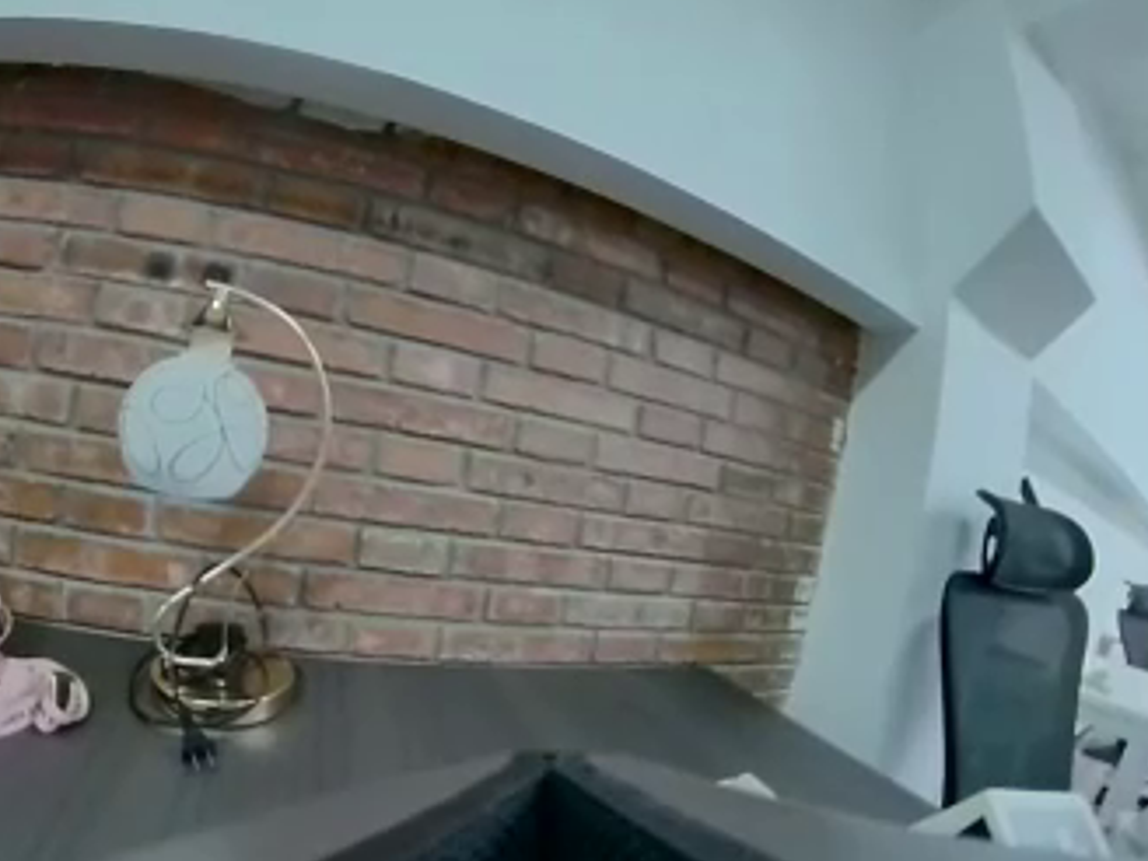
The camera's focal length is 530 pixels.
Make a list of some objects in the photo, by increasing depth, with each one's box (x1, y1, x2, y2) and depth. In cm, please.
table lamp: [119, 266, 332, 766]; 37.6 cm
black office chair: [942, 483, 1096, 805]; 70.2 cm

